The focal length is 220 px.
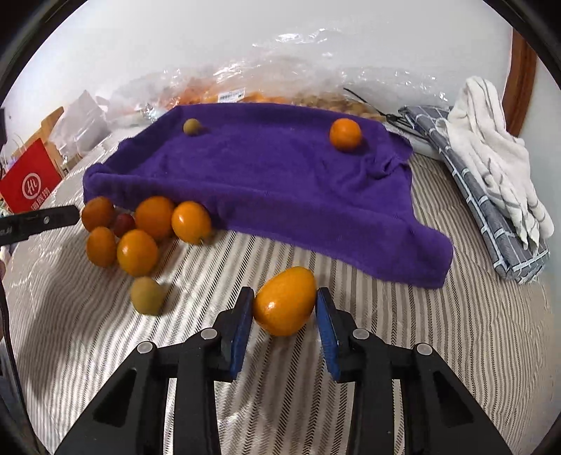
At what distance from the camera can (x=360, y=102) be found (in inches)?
12.18

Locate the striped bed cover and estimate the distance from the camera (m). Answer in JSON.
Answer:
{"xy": [432, 321], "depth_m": 0.123}

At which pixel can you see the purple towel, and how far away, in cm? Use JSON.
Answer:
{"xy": [266, 175], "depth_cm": 21.0}

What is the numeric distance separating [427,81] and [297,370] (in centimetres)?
41.1

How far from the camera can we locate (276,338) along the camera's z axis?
12.0cm

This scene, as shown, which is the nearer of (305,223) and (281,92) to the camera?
(305,223)

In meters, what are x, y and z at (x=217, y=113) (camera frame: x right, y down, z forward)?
(-0.103, -0.194, 0.285)

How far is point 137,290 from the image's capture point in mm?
114

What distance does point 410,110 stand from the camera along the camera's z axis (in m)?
0.264

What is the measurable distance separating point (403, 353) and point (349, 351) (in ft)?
0.074

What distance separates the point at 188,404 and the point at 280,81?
42.7cm

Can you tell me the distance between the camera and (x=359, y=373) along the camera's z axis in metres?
0.063

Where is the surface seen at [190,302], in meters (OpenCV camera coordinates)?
(-0.063, 0.043, 0.132)

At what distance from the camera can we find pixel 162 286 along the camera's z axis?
13.7 centimetres

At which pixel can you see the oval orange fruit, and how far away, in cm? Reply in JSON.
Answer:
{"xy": [284, 300], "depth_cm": 10.1}

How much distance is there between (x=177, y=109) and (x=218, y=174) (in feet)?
0.643

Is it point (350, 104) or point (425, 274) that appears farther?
point (350, 104)

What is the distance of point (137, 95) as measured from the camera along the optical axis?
308 mm

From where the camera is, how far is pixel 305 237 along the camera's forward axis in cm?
15.6

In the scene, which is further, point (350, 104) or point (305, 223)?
point (350, 104)
